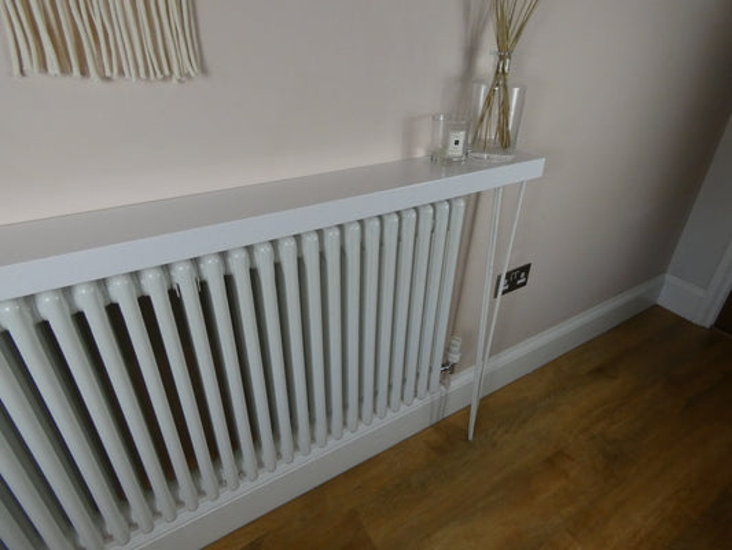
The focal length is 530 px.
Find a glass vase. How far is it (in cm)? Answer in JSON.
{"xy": [496, 114], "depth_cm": 100.0}
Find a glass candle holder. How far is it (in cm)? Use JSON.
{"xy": [449, 139], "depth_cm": 94.7}
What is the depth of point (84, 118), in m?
0.715
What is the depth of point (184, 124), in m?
0.774
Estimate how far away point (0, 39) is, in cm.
64.3
